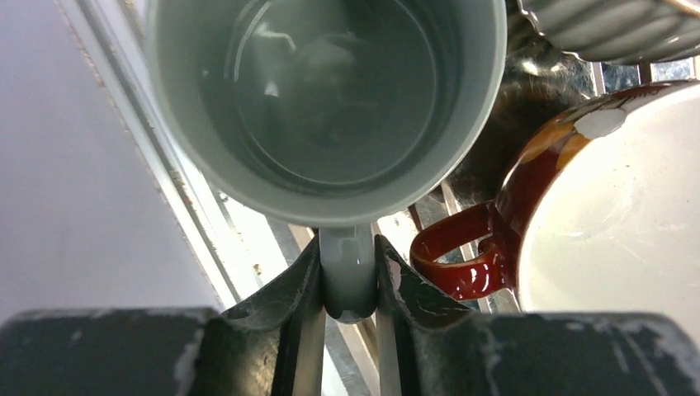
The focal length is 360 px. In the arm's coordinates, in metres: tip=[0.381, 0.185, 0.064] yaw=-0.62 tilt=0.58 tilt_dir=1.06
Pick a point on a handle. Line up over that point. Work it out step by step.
Handle: pixel (351, 293)
Where the gripper would land: (350, 243)
Offset right in the picture ≈ 0.003 m
Offset up in the picture ≈ 0.000 m
Picture right, in the arm's axes = (cos(yaw), sin(yaw)) = (cos(-0.62), sin(-0.62)) = (0.814, -0.581)
Picture up, in the arm's axes = (-sin(yaw), cos(yaw)) = (0.581, 0.814)
Move = offset right · picture right + offset up · picture up = 0.003 · (0.814, -0.581) + 0.000 · (0.581, 0.814) = (0.002, -0.002) m
Goal = tip + move = (0.381, 0.185) + (0.002, -0.002) = (0.383, 0.183) m
Length of the move = √(0.002² + (-0.002)²) = 0.003 m
Lined up before moving (within 0.02 m)? 0.003 < 0.02, so yes
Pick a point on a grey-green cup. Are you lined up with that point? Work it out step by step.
Grey-green cup: pixel (327, 95)
Where the gripper would land: (350, 243)
Offset right in the picture ≈ -0.009 m
Offset up in the picture ≈ 0.060 m
Picture right, in the arm's axes = (cos(yaw), sin(yaw)) = (cos(-0.62), sin(-0.62)) = (0.814, -0.581)
Picture up, in the arm's axes = (-sin(yaw), cos(yaw)) = (0.581, 0.814)
Move = offset right · picture right + offset up · picture up = -0.009 · (0.814, -0.581) + 0.060 · (0.581, 0.814) = (0.028, 0.054) m
Goal = tip + move = (0.381, 0.185) + (0.028, 0.054) = (0.409, 0.239) m
Length of the move = √(0.028² + 0.054²) = 0.061 m
Lined up (within 0.02 m)? 0.061 ≥ 0.02, so no
